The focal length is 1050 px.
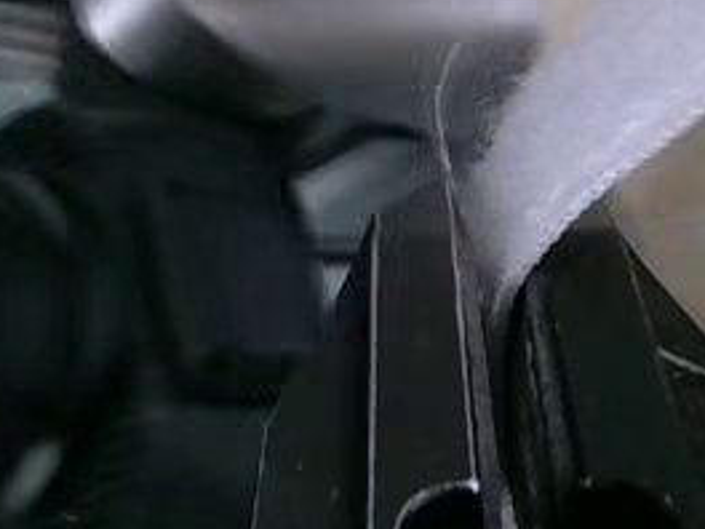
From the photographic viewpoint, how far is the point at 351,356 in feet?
0.239

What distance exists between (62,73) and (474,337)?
10.37 inches

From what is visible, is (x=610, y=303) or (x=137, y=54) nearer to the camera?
(x=610, y=303)

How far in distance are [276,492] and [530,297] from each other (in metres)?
0.023

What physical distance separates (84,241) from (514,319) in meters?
0.159

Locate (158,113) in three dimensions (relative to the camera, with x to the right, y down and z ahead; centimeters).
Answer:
(-5.2, -4.1, 28.0)

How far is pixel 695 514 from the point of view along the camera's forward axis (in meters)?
0.061

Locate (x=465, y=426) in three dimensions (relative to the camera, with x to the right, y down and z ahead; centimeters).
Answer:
(0.7, 1.0, 6.6)

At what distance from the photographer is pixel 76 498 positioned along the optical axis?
0.208 metres

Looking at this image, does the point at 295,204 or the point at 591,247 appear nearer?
the point at 591,247

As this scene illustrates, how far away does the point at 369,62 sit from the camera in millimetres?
298

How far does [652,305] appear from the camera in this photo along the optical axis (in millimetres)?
75

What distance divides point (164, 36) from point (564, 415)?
0.797 ft

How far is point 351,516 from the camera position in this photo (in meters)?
0.063

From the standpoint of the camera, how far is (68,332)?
0.211 meters

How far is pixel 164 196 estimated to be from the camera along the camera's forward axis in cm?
23.9

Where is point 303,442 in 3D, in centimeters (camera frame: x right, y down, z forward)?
(-0.3, 1.1, 6.9)

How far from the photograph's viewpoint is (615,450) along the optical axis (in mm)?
64

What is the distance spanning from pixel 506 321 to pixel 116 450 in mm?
147
